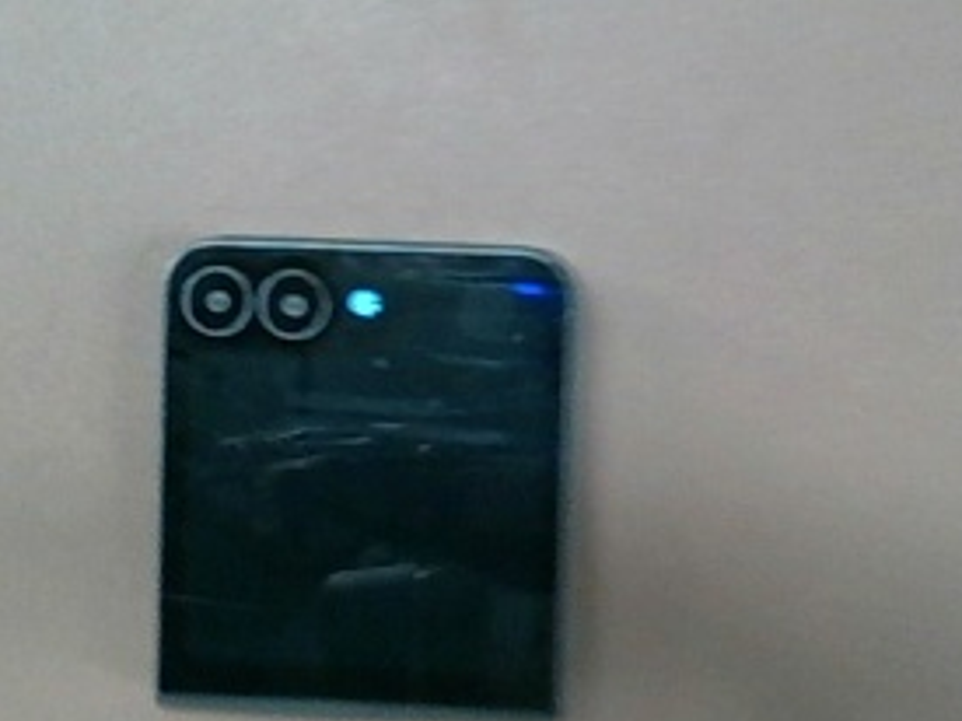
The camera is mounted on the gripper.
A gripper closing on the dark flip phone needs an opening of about three inches.
